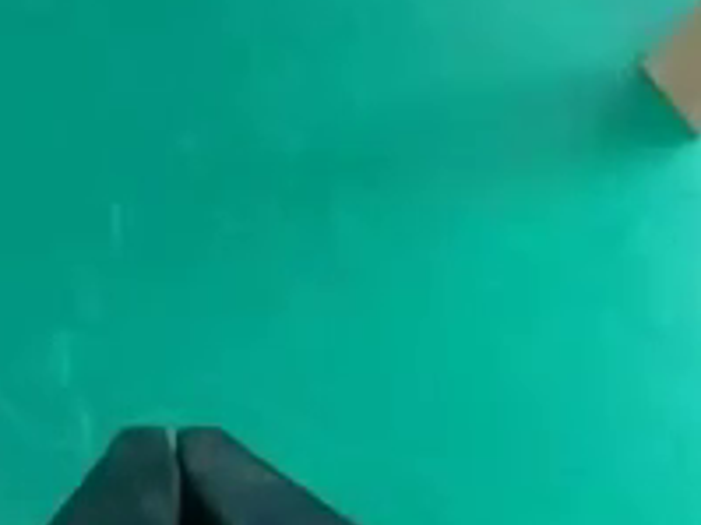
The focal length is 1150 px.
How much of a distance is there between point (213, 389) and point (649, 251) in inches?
3.63

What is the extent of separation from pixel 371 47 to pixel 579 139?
0.150ft

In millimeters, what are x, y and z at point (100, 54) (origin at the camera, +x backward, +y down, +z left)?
(-228, -42, 51)

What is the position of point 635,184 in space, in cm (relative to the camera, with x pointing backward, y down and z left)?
(-24.8, -1.5, -5.4)

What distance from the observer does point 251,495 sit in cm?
8.8

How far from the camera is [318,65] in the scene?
0.241 m

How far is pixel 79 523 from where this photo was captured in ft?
0.262

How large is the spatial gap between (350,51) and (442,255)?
49 mm

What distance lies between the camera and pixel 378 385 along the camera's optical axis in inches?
8.33

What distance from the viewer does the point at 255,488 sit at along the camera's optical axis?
3.56 inches

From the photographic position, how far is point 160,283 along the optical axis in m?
0.209

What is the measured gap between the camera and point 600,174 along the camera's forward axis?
24.7 centimetres

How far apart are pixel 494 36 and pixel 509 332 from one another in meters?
0.069

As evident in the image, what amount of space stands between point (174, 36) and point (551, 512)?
0.381 feet

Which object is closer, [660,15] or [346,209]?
[346,209]

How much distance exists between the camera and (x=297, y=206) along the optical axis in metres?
0.224

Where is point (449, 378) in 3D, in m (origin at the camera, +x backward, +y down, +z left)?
(-0.216, 0.021, -0.016)

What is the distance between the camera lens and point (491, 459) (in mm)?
211

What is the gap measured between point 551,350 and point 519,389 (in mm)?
11
